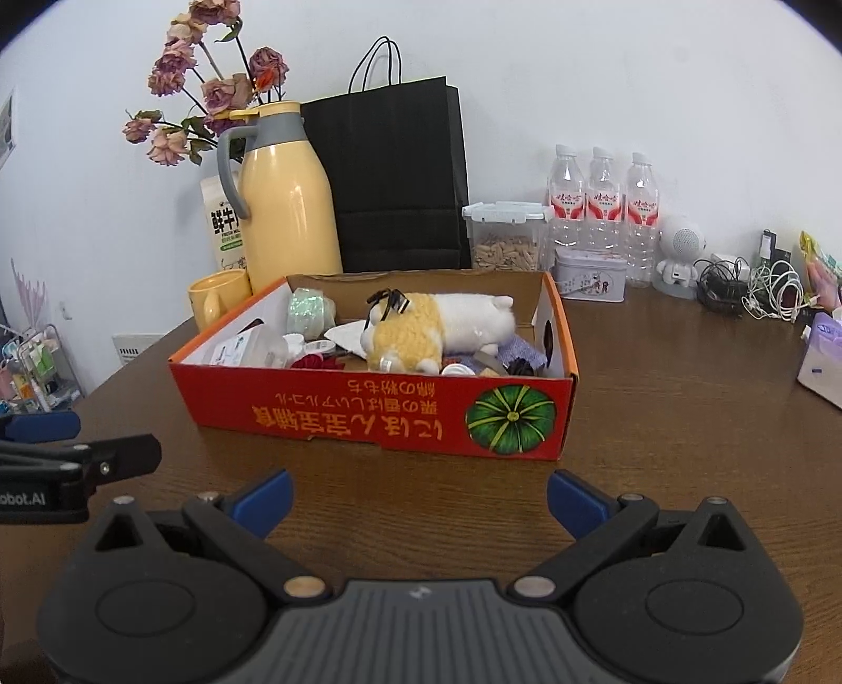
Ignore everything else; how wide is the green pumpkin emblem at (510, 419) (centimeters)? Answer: That'd be about 6 cm.
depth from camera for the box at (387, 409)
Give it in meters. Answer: It's about 0.26 m away.
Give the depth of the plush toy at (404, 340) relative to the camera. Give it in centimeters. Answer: The plush toy at (404, 340) sits about 26 cm away.
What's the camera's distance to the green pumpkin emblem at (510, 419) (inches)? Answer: 10 in from the camera.
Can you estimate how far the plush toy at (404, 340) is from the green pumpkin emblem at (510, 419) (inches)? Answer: Around 3 in, point to point.
